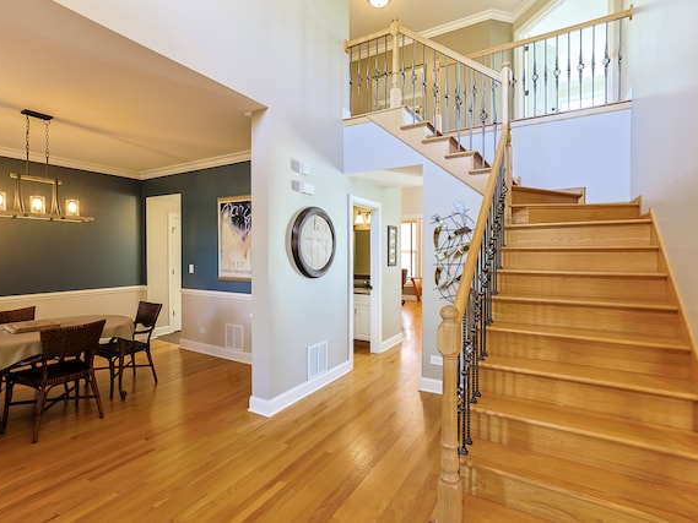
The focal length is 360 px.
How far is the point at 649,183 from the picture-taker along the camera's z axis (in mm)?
2857

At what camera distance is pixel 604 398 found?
192 centimetres

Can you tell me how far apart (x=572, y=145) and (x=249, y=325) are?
14.4 feet

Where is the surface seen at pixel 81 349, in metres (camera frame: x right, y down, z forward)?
(-2.17, 0.72, 2.94)

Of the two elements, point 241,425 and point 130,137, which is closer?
point 241,425

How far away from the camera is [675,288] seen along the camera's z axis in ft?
7.10

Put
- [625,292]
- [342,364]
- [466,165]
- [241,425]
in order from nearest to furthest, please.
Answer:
[625,292] → [241,425] → [466,165] → [342,364]

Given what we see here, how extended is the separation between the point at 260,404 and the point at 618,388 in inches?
103

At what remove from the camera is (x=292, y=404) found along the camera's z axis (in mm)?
3335

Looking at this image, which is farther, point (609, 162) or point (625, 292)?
point (609, 162)

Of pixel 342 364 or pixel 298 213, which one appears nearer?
pixel 298 213

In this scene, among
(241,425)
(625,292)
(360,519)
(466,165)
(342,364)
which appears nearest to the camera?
(360,519)

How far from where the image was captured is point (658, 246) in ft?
8.12

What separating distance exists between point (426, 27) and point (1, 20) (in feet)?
18.5

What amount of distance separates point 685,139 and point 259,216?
3002 millimetres

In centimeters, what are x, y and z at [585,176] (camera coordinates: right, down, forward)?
(262, -93, 389)

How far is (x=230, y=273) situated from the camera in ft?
15.9

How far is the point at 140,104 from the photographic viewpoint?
9.90 ft

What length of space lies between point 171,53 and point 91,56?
0.48m

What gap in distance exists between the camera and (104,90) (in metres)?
2.73

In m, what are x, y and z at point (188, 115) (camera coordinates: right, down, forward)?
(-1.45, -1.32, 3.25)

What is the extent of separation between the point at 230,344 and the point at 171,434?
2.06 meters

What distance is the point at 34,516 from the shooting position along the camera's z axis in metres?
1.93
